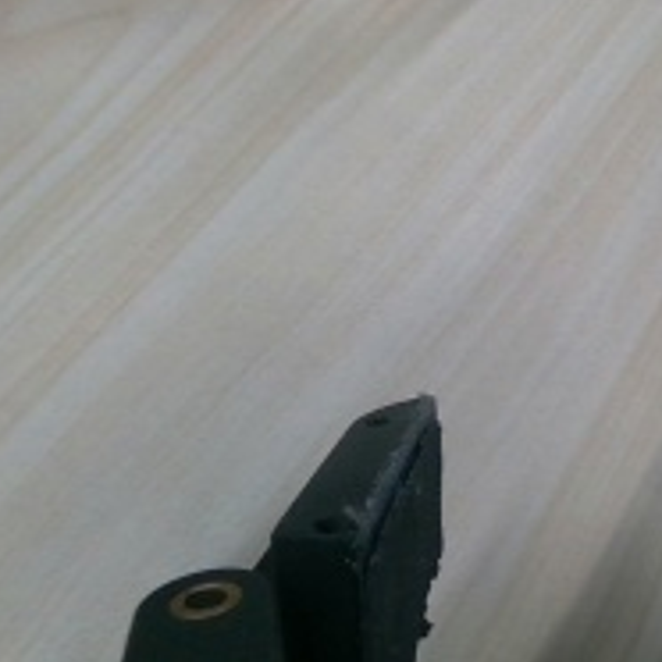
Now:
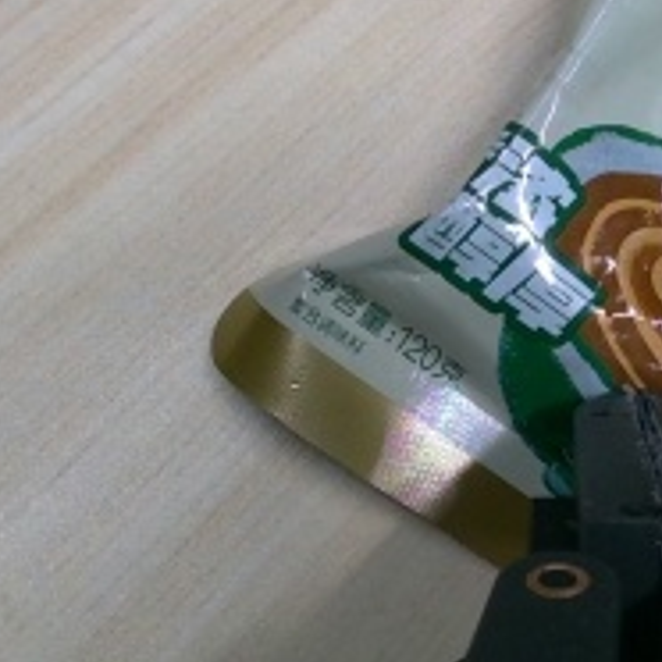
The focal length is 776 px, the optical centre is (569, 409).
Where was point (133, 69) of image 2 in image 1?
out of view
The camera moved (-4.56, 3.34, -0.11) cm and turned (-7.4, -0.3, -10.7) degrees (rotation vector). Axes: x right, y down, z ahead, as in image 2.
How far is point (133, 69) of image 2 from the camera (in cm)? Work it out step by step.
Match in image 1: out of view, so can't triangulate
Depth by eye ≈ 11.8 cm
